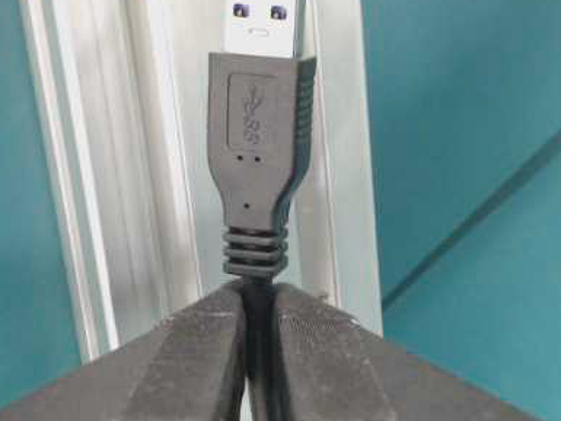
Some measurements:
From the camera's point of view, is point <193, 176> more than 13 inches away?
no
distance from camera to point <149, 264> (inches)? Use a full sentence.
Seen from the camera, point <149, 264> lies at a depth of 7 inches.
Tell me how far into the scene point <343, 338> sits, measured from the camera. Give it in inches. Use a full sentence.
The picture puts point <343, 338> at a depth of 5 inches.
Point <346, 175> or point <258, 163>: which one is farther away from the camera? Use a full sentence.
Out of point <346, 175> and point <258, 163>, the one further from the camera is point <346, 175>.
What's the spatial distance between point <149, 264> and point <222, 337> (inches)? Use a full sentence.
A string stretched from point <149, 264> to point <222, 337> would measure 2 inches.
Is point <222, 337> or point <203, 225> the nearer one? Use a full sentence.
Depth-wise, of point <222, 337> and point <203, 225>, the nearer is point <222, 337>.
